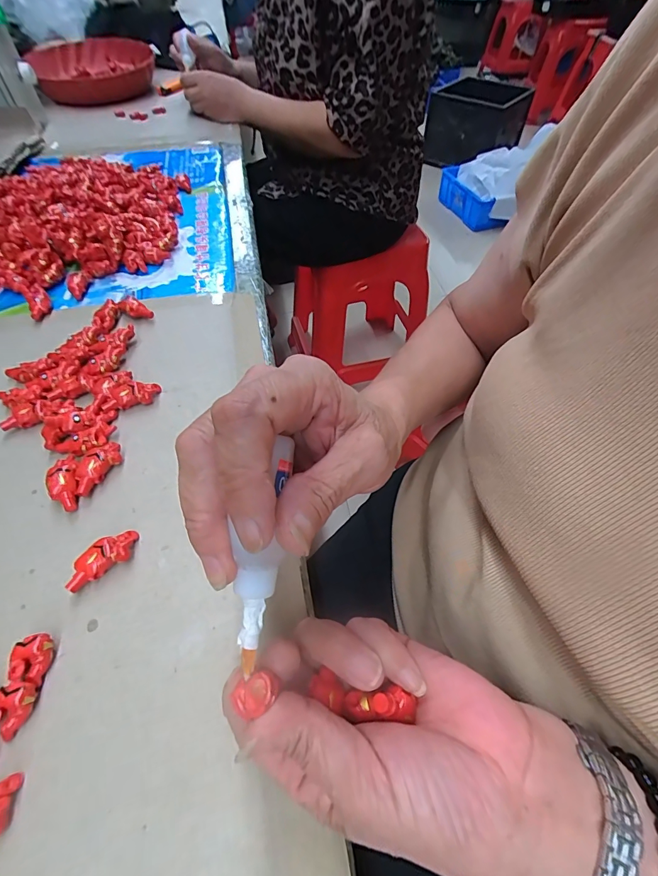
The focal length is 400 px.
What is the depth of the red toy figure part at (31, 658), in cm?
20.0
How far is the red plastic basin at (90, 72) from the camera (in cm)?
82.1
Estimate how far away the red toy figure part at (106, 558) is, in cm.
23.1
